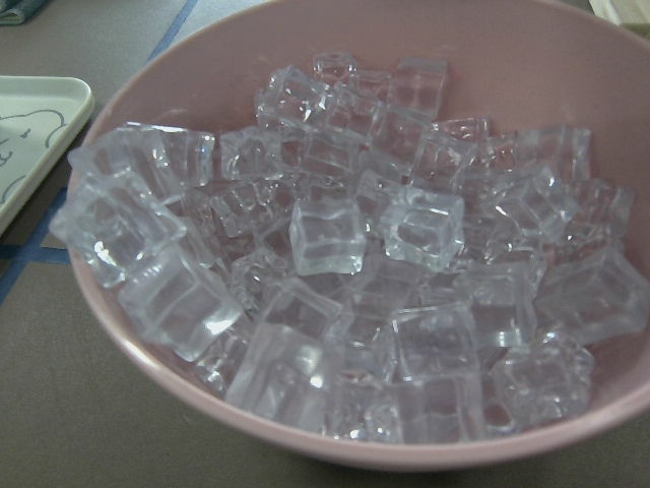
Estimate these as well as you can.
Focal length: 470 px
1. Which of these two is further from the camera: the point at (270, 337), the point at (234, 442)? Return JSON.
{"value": "point at (234, 442)"}
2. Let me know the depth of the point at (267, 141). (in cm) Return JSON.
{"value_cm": 19.4}
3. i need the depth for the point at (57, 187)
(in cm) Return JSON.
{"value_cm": 28.7}
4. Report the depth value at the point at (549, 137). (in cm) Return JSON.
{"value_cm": 19.7}
